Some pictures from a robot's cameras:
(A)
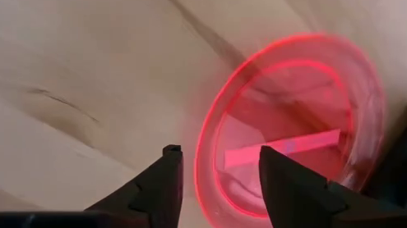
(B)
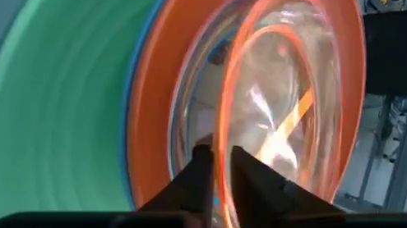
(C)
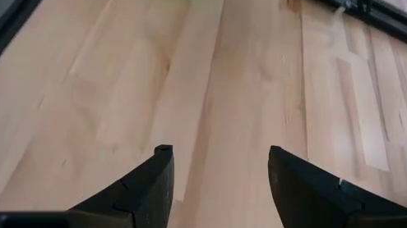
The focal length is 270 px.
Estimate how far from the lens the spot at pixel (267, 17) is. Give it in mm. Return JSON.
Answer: {"result_mm": 410}
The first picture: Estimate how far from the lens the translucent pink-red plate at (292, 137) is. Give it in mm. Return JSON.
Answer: {"result_mm": 205}
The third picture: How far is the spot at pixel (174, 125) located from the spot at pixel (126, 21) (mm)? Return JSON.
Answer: {"result_mm": 139}
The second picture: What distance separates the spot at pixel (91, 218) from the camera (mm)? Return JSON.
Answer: {"result_mm": 34}
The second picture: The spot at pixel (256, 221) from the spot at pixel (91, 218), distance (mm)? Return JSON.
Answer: {"result_mm": 56}
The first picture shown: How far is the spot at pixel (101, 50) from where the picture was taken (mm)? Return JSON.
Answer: {"result_mm": 136}
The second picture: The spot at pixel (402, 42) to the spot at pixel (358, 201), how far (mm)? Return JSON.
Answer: {"result_mm": 1355}
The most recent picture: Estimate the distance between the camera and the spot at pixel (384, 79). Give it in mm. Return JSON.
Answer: {"result_mm": 454}
